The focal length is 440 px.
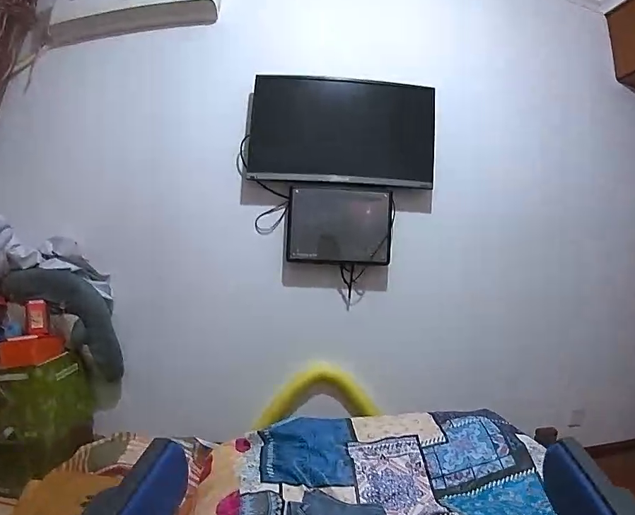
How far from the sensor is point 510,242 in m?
1.777

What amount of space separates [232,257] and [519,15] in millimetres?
1809

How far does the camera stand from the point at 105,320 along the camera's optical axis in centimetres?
158.0

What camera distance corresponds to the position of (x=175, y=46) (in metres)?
1.703

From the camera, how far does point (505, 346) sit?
1.781m

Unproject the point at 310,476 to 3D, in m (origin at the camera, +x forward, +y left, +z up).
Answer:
(0.823, 0.022, -0.451)

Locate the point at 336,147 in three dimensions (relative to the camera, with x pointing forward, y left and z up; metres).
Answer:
(1.657, -0.066, 0.430)

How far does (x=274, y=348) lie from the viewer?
5.664 ft

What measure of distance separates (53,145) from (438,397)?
207.4 centimetres

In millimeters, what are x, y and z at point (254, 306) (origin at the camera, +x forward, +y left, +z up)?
(1721, 251, -193)

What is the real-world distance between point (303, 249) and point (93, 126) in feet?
3.592

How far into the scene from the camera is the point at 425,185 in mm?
1687

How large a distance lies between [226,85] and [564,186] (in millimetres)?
1574

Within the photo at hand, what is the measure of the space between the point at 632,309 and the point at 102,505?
2.429 meters

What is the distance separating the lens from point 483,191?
1.768 meters

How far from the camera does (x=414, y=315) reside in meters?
1.757

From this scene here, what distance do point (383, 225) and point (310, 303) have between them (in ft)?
1.386

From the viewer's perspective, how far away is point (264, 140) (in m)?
1.647
